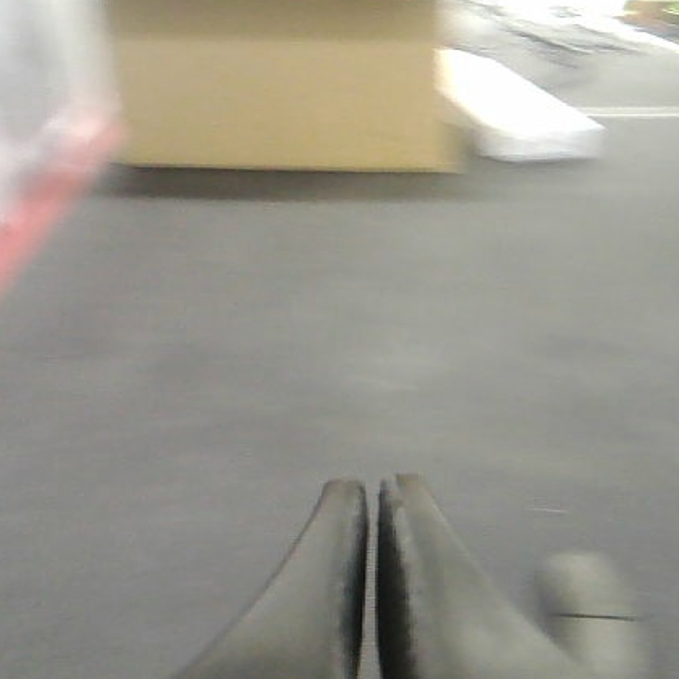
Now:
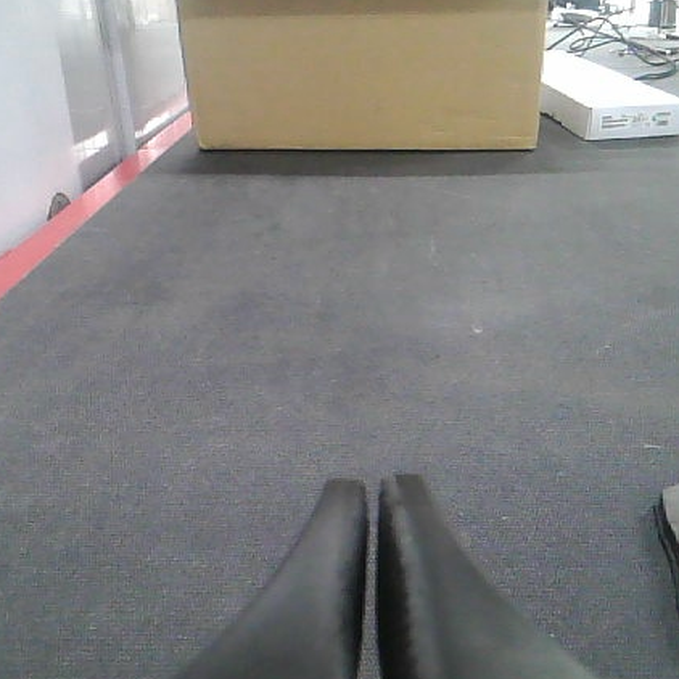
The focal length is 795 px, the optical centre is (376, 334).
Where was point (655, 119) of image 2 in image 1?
[564, 142]
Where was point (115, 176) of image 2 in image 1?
[49, 197]
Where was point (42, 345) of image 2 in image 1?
out of view
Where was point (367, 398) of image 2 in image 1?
[305, 462]
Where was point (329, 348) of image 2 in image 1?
[268, 407]
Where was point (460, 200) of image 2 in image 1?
[386, 233]
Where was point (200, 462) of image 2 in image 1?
[158, 535]
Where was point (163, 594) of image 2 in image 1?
[135, 671]
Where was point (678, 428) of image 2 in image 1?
[569, 490]
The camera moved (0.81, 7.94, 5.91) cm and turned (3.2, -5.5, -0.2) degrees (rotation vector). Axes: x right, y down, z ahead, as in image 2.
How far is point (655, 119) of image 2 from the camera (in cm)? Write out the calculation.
In image 1: (564, 142)
Lens distortion: small
Without the rotation = (564, 142) rotated by (-3.2, 5.5, 0.2) degrees = (645, 185)
Shift in y = 185 − 119 = 66 px
Pixels from centre = 185 − 334 = -149 px
Depth = (focal length × move down − pixels from centre × move ahead) ÷ shift = (795 × 7.94 − (-149) × 5.91) ÷ 66 = (6312.3 − (-880.59)) ÷ 66 = 7192.89 ÷ 66 = 109.0 cm
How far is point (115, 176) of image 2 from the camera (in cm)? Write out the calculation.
In image 1: (49, 197)
Lens distortion: small
Without the rotation = (49, 197) rotated by (-3.2, 5.5, 0.2) degrees = (138, 245)
Shift in y = 245 − 176 = 69 px
Pixels from centre = 245 − 334 = -89 px
Depth = (focal length × move down − pixels from centre × move ahead) ÷ shift = (795 × 7.94 − (-89) × 5.91) ÷ 69 = (6312.3 − (-525.99)) ÷ 69 = 6838.29 ÷ 69 = 99.1 cm
